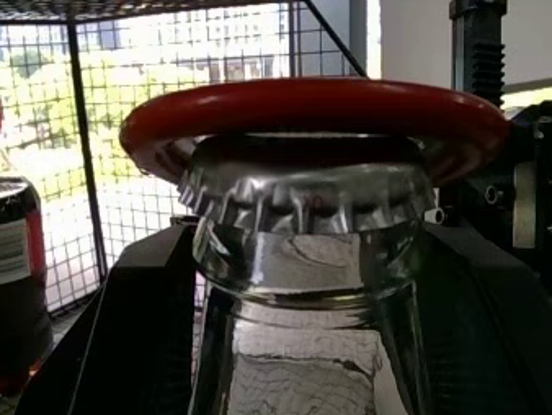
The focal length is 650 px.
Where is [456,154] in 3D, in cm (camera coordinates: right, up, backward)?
(2.2, 0.7, -8.0)

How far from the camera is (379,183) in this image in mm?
71

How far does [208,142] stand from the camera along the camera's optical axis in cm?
7.5

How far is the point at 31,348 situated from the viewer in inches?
13.90

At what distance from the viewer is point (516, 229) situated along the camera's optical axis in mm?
159

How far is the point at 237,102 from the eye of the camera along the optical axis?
0.07 metres

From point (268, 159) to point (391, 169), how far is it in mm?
13

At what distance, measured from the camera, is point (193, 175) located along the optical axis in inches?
3.02

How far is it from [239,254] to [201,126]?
0.02 metres

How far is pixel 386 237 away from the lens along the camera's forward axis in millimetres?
76

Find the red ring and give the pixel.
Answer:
(312, 120)

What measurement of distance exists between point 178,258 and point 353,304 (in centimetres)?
2.4

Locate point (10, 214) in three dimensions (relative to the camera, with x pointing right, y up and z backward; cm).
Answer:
(-13.8, -0.4, -32.7)

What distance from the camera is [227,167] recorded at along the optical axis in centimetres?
7.2
